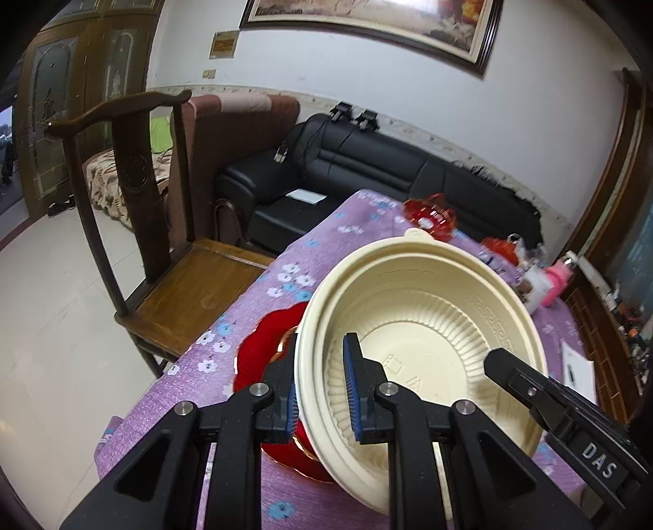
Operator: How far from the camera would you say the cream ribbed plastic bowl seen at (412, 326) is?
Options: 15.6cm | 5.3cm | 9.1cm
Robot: 15.6cm
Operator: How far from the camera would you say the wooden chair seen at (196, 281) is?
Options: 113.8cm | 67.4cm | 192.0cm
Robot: 67.4cm
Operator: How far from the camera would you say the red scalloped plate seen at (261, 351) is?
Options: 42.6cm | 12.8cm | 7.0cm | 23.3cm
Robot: 23.3cm
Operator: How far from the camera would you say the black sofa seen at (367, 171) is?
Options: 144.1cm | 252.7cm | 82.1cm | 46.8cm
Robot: 144.1cm
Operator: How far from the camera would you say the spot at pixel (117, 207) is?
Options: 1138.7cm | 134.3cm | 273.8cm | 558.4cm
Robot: 134.3cm
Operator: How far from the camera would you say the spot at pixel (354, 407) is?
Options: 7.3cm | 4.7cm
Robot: 7.3cm
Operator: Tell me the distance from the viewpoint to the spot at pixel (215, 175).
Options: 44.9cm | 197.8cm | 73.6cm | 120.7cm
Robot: 120.7cm
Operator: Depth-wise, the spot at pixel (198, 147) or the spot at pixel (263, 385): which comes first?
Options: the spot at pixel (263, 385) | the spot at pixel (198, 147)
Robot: the spot at pixel (263, 385)
